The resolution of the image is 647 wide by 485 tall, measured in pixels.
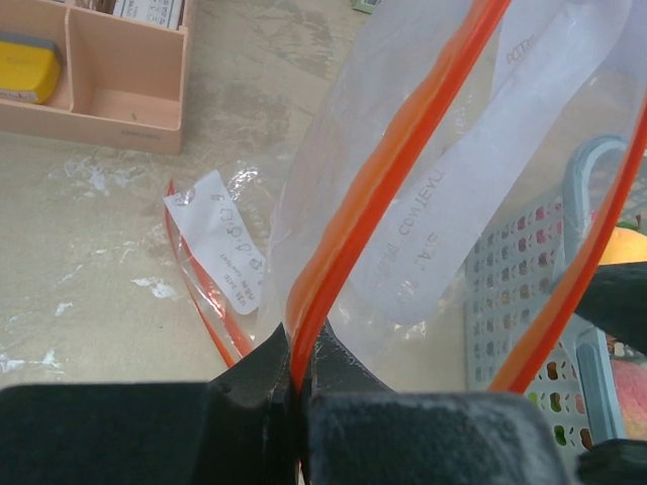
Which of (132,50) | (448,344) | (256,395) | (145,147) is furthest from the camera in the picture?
(448,344)

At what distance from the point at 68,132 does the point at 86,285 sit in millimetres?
133

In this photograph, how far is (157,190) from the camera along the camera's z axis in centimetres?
35.6

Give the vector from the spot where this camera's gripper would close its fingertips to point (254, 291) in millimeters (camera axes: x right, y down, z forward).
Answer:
(-58, 16, 201)

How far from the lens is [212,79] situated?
41.2cm

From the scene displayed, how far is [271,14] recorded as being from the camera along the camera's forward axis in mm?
468

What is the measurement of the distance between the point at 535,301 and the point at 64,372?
1.195ft

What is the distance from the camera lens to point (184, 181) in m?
0.37

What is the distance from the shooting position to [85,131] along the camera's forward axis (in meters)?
0.33

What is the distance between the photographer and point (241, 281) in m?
0.35

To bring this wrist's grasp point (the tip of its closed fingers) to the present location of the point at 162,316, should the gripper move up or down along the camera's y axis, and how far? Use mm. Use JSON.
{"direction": "down", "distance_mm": 34}

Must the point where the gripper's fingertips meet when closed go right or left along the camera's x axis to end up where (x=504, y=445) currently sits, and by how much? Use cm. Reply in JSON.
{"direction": "right", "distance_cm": 2.2}

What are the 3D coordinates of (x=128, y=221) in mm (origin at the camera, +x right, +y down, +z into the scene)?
(-173, -21, 339)

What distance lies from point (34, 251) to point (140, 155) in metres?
0.12

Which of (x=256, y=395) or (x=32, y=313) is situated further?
(x=32, y=313)

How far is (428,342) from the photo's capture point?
0.40 m

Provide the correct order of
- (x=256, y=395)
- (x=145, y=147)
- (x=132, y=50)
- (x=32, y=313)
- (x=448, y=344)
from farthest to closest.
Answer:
(x=448, y=344), (x=145, y=147), (x=132, y=50), (x=32, y=313), (x=256, y=395)

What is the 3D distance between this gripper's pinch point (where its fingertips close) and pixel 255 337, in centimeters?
20.7

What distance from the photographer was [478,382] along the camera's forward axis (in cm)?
36.6

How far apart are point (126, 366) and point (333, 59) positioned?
1.314ft

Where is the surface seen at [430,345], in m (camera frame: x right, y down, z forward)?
(0.102, 0.100, 0.394)

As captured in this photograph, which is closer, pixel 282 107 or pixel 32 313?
pixel 32 313

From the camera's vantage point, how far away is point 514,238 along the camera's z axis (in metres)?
0.35

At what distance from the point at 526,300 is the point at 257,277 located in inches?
9.00

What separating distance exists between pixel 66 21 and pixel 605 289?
37.0 cm

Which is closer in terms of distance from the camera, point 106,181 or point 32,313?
point 32,313

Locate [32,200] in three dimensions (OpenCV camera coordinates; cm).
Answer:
(-24.3, -3.7, 31.9)
